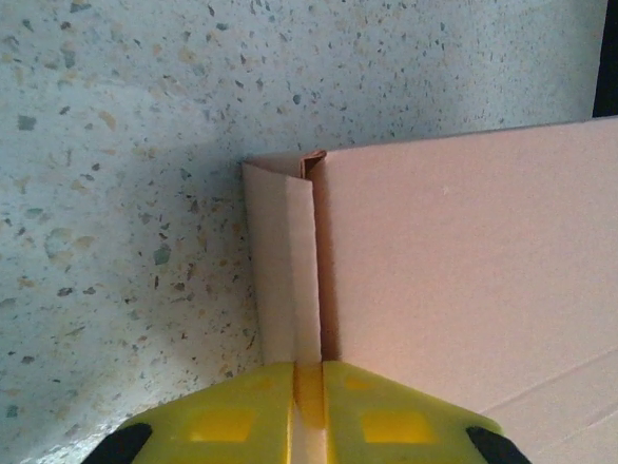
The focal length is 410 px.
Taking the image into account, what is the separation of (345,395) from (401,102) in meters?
0.136

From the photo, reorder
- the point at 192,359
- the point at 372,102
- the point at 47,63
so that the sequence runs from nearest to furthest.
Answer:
the point at 47,63, the point at 192,359, the point at 372,102

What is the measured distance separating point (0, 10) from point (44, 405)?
0.246 feet

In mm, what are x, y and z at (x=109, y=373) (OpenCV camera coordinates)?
(-45, 32, 92)

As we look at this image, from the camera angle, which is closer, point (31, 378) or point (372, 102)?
point (31, 378)

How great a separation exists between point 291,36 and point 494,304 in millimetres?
98

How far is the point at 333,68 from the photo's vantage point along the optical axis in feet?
0.453

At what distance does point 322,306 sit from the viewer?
0.299 ft

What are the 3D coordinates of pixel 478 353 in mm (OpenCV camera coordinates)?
(49, 35, 119)

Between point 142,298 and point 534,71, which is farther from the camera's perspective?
point 534,71

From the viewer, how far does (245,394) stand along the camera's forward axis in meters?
0.073

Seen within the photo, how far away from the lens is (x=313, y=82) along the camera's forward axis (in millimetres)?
132

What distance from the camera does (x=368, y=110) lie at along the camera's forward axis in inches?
6.18

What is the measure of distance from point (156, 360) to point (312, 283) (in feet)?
0.148

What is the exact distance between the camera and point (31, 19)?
73 mm

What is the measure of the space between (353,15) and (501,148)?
74 mm

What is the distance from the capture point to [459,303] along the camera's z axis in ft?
0.361

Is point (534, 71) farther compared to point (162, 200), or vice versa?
point (534, 71)

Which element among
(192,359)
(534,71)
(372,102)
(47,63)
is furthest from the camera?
(534,71)

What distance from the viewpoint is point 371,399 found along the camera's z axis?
0.072 metres

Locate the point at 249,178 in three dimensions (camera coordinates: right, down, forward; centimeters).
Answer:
(-1.6, -1.4, 10.7)

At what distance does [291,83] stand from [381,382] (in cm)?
8.9

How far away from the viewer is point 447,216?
0.101 m
